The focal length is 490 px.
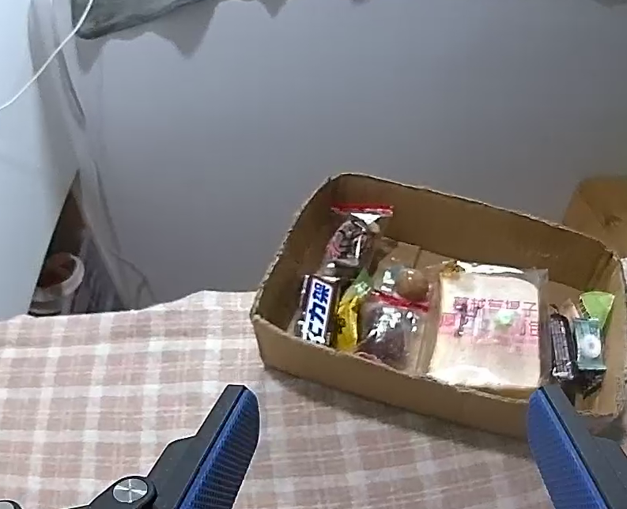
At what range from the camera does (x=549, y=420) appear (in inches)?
3.76

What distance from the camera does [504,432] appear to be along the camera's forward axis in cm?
30.7

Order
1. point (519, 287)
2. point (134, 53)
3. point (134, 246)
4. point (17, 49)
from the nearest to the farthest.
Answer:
point (519, 287)
point (17, 49)
point (134, 53)
point (134, 246)

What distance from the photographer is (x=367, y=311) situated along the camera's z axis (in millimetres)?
360

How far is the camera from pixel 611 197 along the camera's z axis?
34.10 inches

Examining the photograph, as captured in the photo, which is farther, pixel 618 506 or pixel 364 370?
pixel 364 370

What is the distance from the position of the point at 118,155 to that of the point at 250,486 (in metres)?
0.638

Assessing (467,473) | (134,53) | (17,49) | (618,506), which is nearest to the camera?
(618,506)

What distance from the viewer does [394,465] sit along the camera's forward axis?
0.306 metres

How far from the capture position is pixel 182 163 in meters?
0.797

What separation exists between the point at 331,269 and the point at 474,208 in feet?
0.428

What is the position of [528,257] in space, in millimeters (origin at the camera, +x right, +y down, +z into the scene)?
(186, 2, 395)

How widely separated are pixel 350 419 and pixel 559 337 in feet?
0.543

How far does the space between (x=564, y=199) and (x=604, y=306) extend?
0.697m

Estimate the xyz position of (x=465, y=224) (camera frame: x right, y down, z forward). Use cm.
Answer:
(12.9, -2.6, 40.3)

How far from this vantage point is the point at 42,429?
324 millimetres

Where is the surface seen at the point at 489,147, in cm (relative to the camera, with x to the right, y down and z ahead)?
(31.4, -19.7, 82.8)

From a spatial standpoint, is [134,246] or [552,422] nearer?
[552,422]

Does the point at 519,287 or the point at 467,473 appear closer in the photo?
the point at 467,473

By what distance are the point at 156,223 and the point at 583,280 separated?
2.416 ft

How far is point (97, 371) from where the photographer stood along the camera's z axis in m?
0.360

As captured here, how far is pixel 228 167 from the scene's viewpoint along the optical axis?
0.815 m

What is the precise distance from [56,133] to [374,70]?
50.9 centimetres
